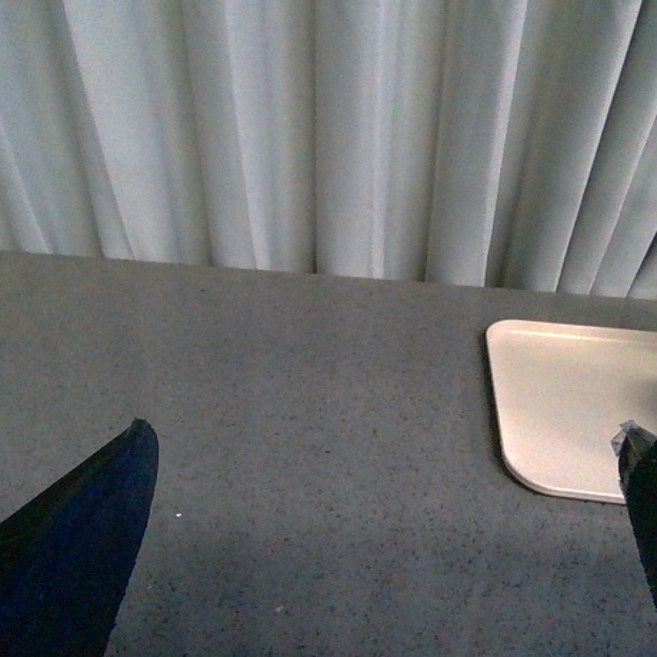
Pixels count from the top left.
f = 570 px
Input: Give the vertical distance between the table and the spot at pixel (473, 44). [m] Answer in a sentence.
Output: Its height is 0.261 m.
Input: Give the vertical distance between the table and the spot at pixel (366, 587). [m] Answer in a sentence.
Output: Its height is 0.000 m.
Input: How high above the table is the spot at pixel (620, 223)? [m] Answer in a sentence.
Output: Its height is 0.094 m.
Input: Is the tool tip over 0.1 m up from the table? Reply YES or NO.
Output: YES
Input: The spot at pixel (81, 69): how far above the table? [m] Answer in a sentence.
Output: It's 0.230 m up.
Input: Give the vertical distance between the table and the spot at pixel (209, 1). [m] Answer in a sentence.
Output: It's 0.290 m up.
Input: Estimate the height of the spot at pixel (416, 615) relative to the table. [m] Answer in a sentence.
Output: Its height is 0.000 m.
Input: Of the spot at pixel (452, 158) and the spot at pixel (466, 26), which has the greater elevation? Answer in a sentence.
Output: The spot at pixel (466, 26) is higher.
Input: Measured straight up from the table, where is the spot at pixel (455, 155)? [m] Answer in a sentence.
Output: Its height is 0.158 m.
